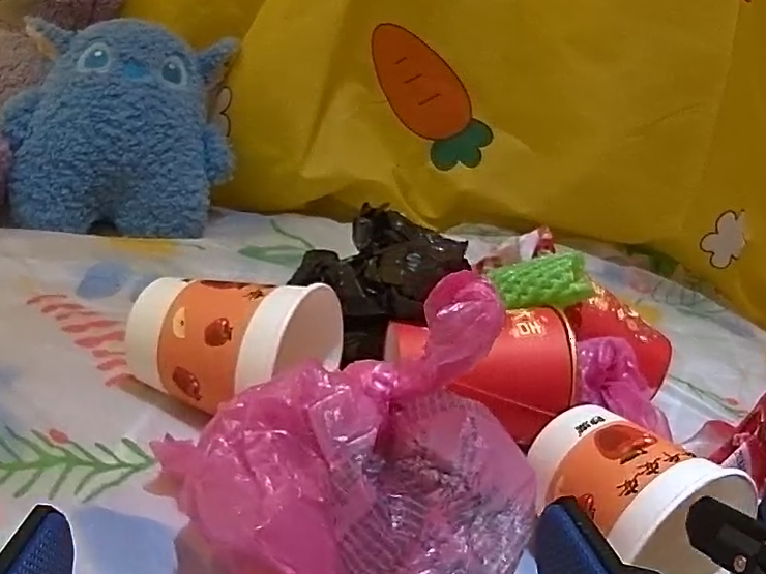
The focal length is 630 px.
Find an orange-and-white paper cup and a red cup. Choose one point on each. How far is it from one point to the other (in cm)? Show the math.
Orange-and-white paper cup: pixel (200, 340), depth: about 25.6 cm
Red cup: pixel (528, 372), depth: about 27.0 cm
Difference in the image plane: about 14.3 cm
Depth difference = 27.0 - 25.6 = 1.4 cm
Distance = sqrt(difference in the image plane^2 + depth difference^2) = sqrt(14.3^2 + 1.4^2) = 14.4 cm
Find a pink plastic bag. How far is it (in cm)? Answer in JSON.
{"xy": [361, 504], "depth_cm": 14.9}
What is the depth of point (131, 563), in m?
0.19
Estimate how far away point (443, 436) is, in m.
0.18
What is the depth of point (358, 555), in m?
0.15
